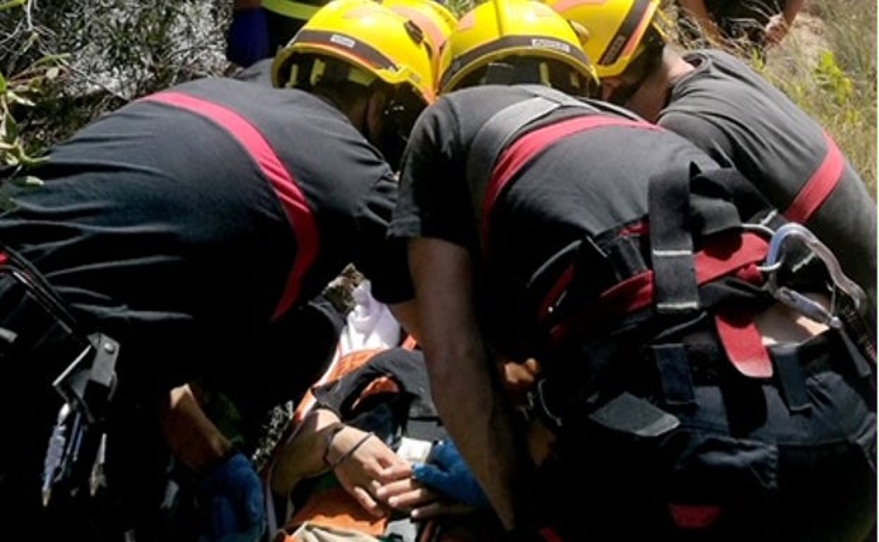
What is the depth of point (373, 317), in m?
4.250
